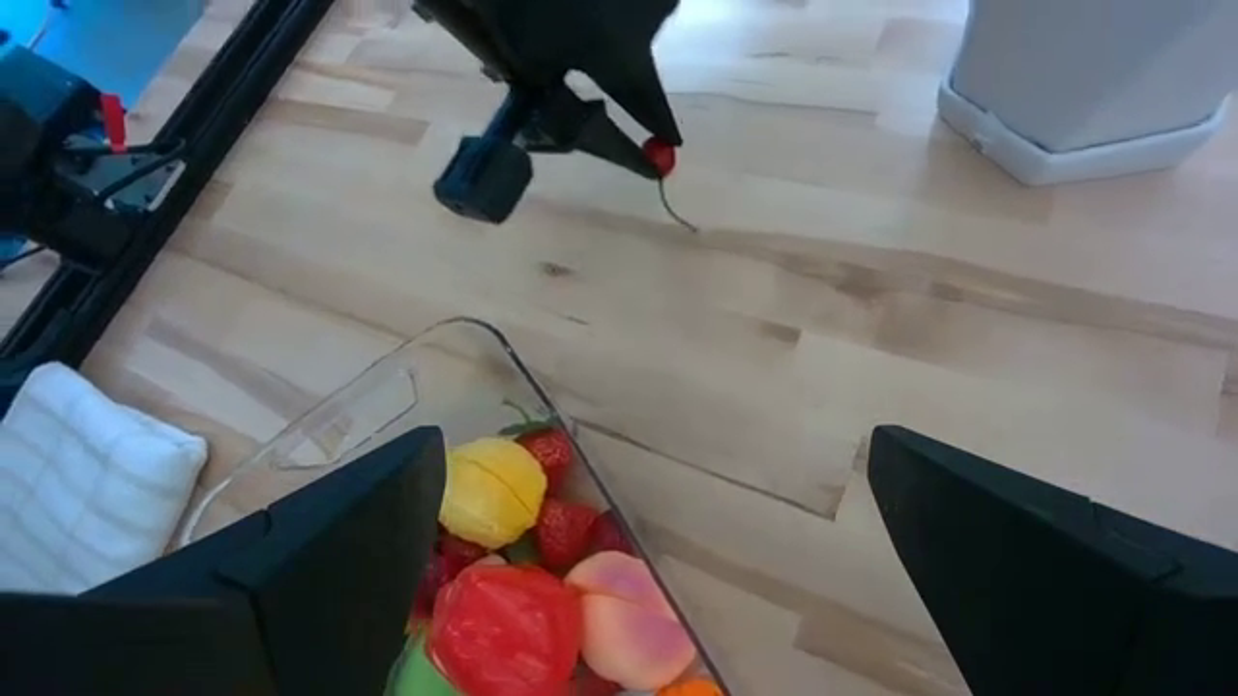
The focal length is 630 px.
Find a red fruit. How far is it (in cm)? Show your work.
Pixel: (565, 521)
Opposite edges: (537, 529), (589, 542)
Apparent size = sqrt((589 - 537)^2 + (542 - 529)^2) = 54 px
Actual size ≈ 2.6 cm
Depth = focal length * actual size / apparent size = 630 * 2.6 / 54 = 30.3 cm
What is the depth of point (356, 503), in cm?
7.5
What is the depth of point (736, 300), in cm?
34.9
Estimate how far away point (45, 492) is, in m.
0.408
